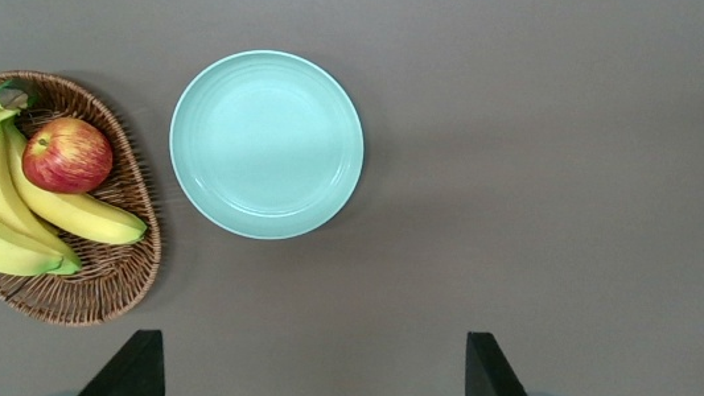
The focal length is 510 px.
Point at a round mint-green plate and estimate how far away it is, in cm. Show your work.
Pixel: (267, 131)
Edges: (171, 144), (362, 144)
Apparent span = 362 - 171 = 191 px
Physical span ~ 19.8 cm
Depth = focal length * physical span / apparent span = 510 * 19.8 / 191 = 52.9 cm
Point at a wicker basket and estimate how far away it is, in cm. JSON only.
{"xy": [116, 275], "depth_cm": 56.9}
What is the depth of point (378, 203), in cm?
56.2
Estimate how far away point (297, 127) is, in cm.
54.1
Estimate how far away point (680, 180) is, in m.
0.556
